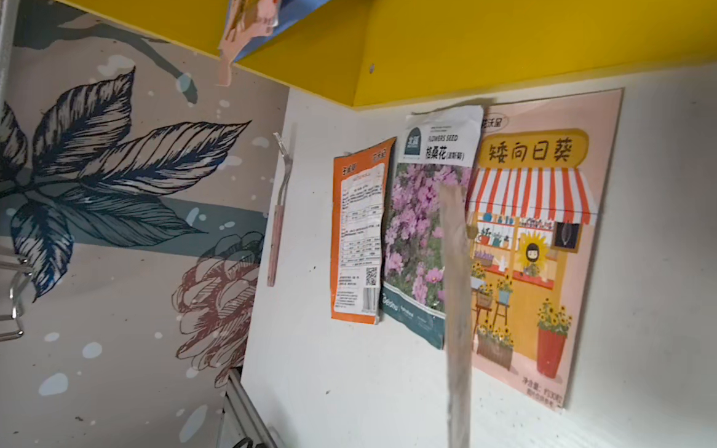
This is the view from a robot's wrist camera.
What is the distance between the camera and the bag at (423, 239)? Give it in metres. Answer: Close to 0.327 m.
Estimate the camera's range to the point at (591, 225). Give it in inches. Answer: The point at (591, 225) sits about 8.2 in away.
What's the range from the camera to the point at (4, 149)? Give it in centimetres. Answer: Approximately 65.7 cm.
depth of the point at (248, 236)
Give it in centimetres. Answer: I'd say 79.5 cm.
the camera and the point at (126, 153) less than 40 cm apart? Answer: no
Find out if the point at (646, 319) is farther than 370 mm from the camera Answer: no
